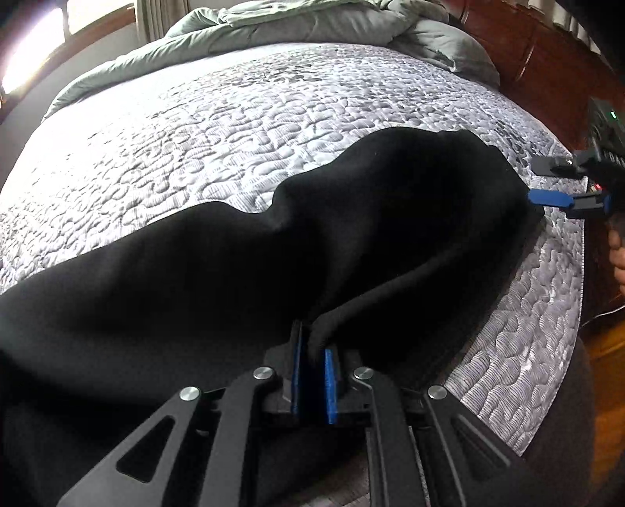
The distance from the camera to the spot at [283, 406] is 2.5 in.
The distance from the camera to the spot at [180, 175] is 7.0 in.
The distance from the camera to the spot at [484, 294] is 5.5 in.
